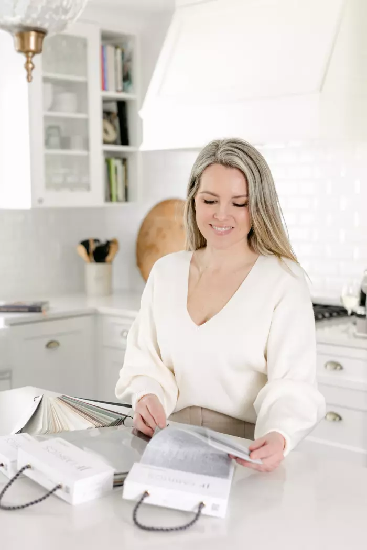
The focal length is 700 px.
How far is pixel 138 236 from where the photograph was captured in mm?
4438

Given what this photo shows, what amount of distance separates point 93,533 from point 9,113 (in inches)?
123

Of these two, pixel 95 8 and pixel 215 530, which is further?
pixel 95 8

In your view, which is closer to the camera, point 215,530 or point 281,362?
point 215,530

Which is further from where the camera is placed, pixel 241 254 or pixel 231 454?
pixel 241 254

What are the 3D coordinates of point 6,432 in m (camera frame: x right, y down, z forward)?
(-0.43, 0.38, 1.68)

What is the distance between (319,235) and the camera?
366 cm

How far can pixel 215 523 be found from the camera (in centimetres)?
119

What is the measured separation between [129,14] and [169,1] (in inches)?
14.2

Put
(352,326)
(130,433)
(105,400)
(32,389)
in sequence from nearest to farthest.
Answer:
(130,433) → (32,389) → (352,326) → (105,400)

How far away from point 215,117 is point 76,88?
122 centimetres

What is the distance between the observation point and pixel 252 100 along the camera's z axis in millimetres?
3016

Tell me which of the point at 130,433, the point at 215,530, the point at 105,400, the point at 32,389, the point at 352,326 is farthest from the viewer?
the point at 105,400

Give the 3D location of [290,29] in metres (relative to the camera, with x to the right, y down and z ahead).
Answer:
(0.46, -1.05, 2.99)

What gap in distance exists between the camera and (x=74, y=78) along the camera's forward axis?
3.94 meters

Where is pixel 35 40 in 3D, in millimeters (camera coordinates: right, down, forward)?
(-392, -620, 1853)

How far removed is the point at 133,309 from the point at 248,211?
2051 millimetres

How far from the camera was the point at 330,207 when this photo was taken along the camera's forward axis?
11.8 feet

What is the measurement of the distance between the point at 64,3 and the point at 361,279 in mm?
2222

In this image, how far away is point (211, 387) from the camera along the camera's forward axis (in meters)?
1.77

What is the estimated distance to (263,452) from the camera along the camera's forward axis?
140 centimetres

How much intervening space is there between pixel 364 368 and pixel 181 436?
5.37 ft

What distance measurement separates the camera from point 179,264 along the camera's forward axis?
6.44 feet
